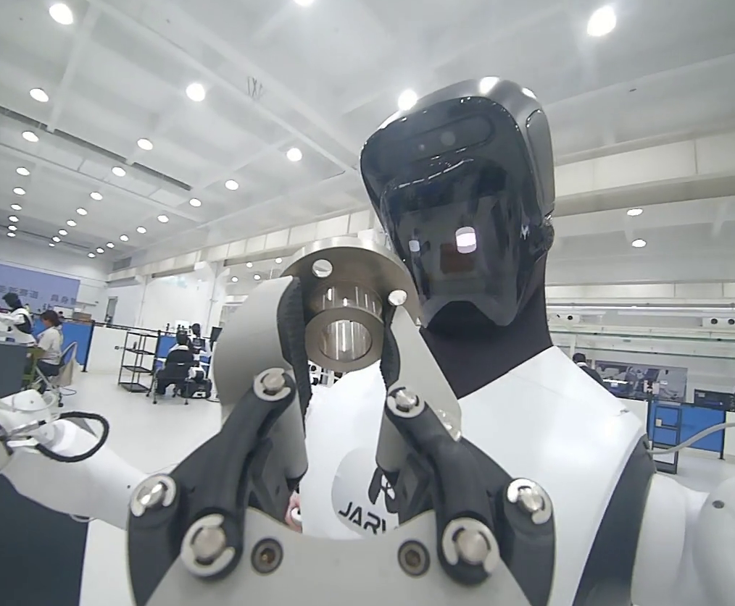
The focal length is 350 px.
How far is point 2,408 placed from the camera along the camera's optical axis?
33.8 centimetres

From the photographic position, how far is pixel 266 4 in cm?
395.3

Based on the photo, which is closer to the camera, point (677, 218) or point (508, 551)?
point (508, 551)

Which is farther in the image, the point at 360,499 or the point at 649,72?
the point at 649,72

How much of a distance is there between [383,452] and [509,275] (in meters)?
0.265

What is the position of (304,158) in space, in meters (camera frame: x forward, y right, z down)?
(6.310, -1.140, -2.627)

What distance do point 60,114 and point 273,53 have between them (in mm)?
3898

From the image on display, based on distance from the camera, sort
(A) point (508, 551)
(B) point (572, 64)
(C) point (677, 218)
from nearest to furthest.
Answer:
1. (A) point (508, 551)
2. (B) point (572, 64)
3. (C) point (677, 218)

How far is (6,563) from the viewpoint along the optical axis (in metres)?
0.740

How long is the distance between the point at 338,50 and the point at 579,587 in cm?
558.0

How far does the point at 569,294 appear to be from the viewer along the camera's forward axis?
7624 millimetres

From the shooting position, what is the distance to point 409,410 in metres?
0.087

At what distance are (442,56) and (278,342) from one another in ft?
18.522

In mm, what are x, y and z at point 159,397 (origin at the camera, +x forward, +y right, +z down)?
(5460, -3496, 1592)

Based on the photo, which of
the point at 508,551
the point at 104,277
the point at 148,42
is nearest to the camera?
the point at 508,551

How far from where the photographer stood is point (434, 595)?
0.054m

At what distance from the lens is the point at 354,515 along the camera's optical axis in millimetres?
259

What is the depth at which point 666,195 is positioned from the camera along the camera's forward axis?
5.357m

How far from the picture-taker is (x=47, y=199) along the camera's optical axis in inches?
266.13

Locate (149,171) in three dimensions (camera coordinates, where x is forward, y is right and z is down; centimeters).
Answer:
(661.8, -436.3, -266.0)

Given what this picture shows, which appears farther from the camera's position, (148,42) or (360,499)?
(148,42)

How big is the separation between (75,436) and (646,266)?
901.9cm

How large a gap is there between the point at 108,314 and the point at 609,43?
9.435 meters
